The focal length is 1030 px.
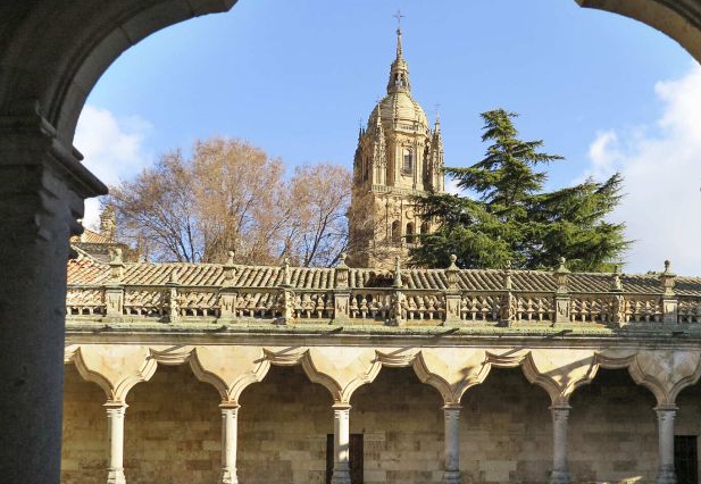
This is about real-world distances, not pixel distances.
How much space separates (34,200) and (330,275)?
2132 centimetres

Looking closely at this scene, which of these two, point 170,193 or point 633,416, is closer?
point 633,416

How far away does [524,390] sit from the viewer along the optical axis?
24.5 m

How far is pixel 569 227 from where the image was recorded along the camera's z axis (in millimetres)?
36044

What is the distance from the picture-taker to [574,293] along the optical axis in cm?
2280

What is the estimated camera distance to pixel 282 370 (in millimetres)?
24495

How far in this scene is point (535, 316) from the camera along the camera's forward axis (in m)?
22.7

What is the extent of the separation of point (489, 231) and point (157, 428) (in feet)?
52.3

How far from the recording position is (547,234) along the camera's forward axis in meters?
36.3

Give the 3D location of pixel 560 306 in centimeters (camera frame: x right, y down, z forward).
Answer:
(463, 142, 2266)

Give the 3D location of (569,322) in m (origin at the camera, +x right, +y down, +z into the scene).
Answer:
(4.84, 1.77, 22.70)

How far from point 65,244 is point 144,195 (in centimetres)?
3494

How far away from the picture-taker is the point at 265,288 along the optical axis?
74.9ft

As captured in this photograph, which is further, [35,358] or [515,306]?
[515,306]

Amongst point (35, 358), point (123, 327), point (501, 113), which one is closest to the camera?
point (35, 358)

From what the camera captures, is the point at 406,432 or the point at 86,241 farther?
the point at 86,241

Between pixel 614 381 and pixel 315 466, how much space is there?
24.2 feet

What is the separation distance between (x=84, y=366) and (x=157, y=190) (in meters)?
17.6

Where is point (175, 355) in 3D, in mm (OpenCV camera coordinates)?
(-3718, 2404, 22231)

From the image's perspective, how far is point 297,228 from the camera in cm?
4083

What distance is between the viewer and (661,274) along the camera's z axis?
2381 cm

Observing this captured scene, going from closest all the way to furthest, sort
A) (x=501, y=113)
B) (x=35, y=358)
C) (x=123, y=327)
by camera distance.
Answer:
(x=35, y=358), (x=123, y=327), (x=501, y=113)

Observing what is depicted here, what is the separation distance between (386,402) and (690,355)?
23.1ft
